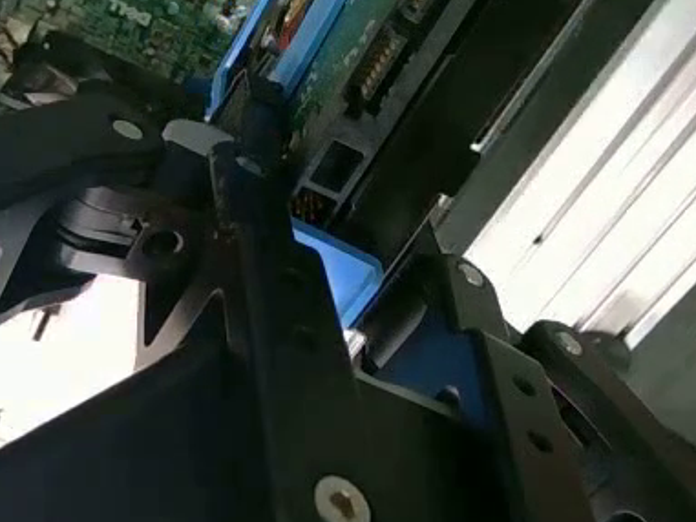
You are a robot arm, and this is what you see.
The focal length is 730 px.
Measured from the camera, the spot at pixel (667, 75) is 496 millimeters away.
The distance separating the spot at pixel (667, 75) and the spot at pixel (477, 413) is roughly 467 millimeters.
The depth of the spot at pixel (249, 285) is 89 millimeters.
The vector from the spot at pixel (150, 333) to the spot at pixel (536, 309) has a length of 530 millimeters.
